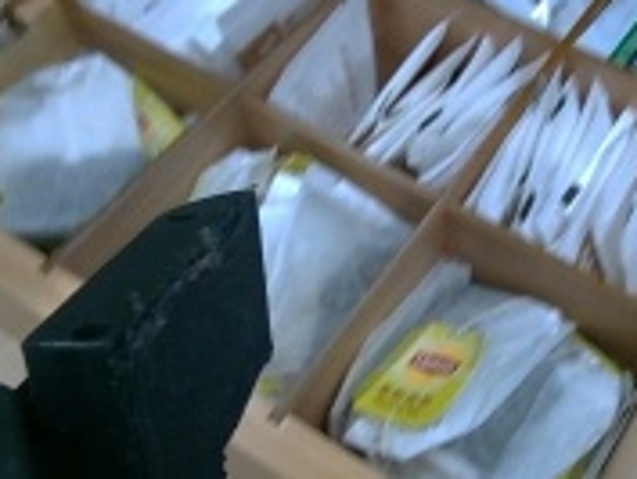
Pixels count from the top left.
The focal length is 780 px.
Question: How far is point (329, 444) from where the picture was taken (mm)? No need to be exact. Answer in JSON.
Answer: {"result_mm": 171}

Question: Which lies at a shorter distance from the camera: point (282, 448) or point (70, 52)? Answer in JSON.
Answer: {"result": "point (282, 448)"}

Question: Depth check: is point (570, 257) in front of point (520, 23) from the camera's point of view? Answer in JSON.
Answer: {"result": true}

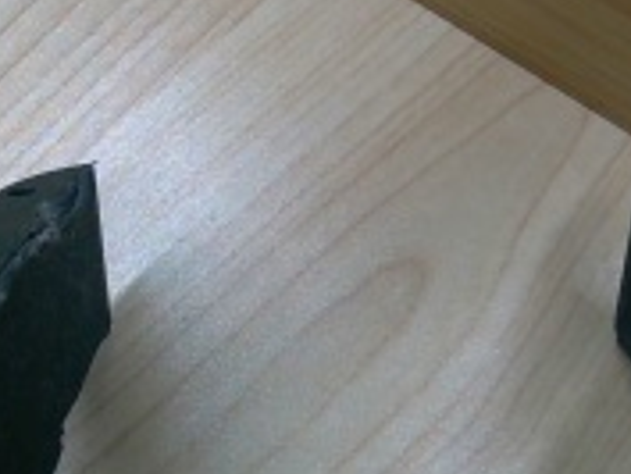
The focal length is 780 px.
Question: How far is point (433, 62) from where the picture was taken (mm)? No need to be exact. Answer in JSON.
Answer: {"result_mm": 121}

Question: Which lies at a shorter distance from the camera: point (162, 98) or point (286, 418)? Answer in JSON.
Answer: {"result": "point (286, 418)"}

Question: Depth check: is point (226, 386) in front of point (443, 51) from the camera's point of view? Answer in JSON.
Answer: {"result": true}

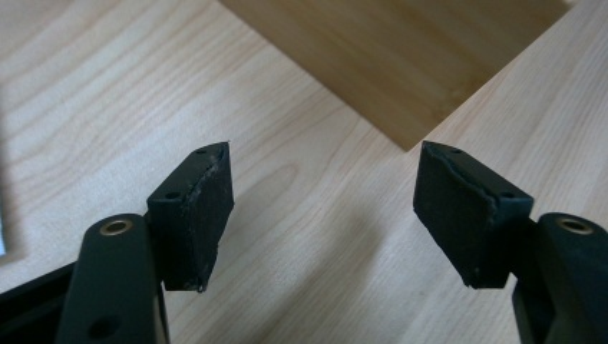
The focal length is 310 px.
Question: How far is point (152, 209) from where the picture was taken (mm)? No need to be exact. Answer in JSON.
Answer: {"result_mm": 63}

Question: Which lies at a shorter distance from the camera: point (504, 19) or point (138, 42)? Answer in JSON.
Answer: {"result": "point (504, 19)"}

